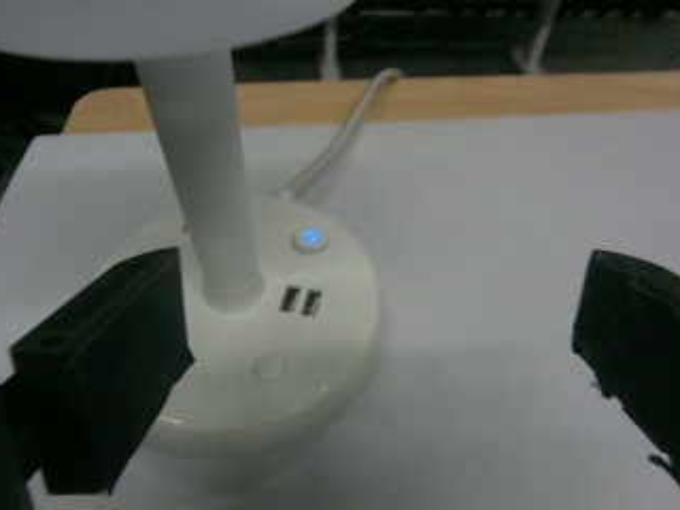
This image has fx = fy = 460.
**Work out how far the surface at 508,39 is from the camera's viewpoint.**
about 181.3 cm

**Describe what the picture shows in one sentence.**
A white lamp-like device with a round base, two USB ports and a glowing blue button stands on a white-covered table, with dark gripper fingers on either side.

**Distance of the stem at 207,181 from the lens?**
about 13.4 cm

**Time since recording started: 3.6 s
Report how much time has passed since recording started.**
3.6 seconds

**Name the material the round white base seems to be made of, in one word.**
Plastic

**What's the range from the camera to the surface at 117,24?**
about 7.6 cm

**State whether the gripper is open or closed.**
The gripper is open.

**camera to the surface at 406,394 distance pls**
about 18.8 cm

